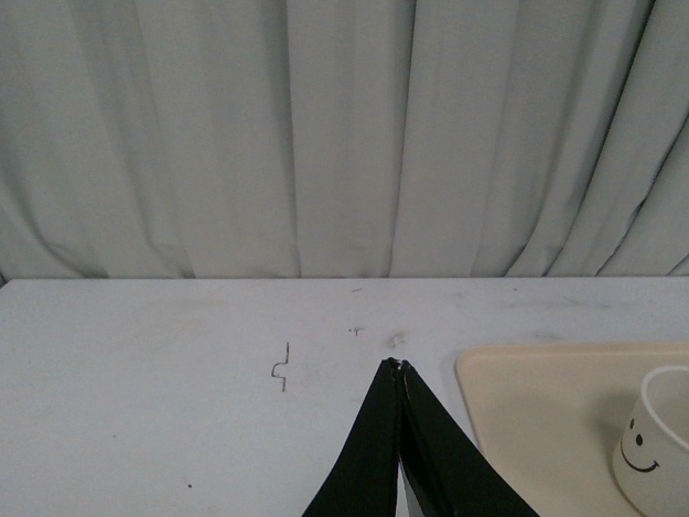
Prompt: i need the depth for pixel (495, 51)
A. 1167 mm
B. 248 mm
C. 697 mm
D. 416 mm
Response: D

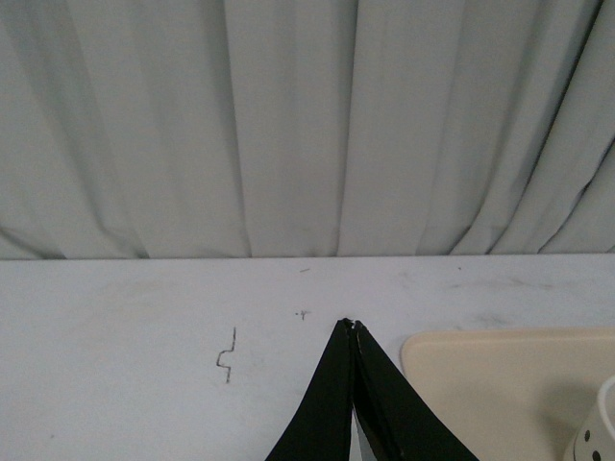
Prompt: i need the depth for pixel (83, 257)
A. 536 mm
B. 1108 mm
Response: A

